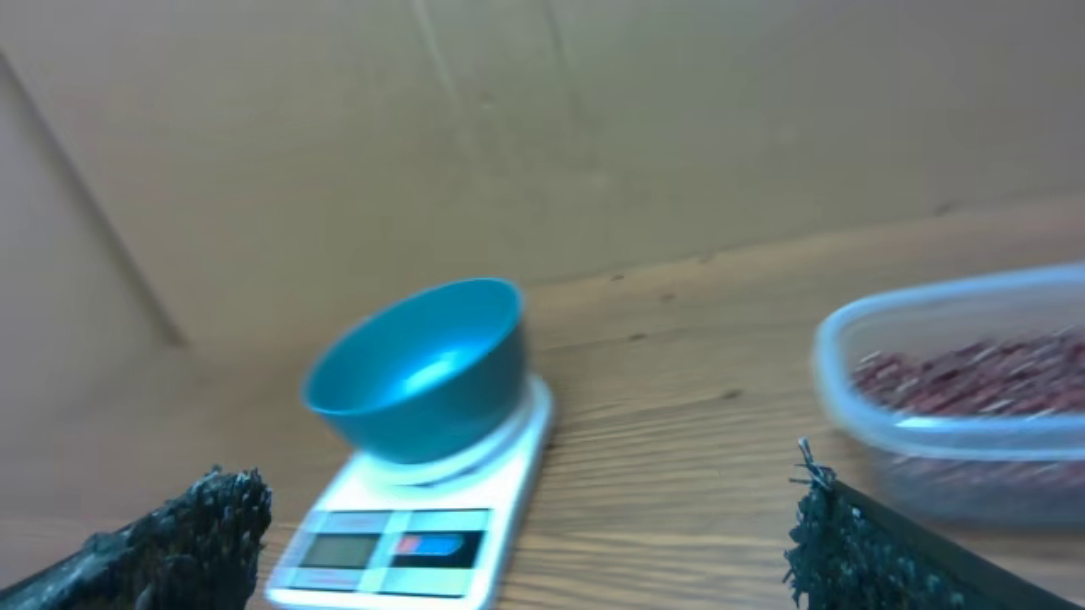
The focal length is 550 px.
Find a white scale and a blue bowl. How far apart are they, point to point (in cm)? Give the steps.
White scale: pixel (400, 544), depth ≈ 33.8 cm
Blue bowl: pixel (394, 365), depth ≈ 46.3 cm
Difference across the image ≈ 10.3 cm
Depth difference = 46.3 - 33.8 = 12.5 cm
Straight-line distance = √(difference across the image² + depth difference²) = √(10.3² + 12.5²) = 16.2 cm
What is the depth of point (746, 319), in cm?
46.4
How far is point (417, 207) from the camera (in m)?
0.690
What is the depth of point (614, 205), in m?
0.614
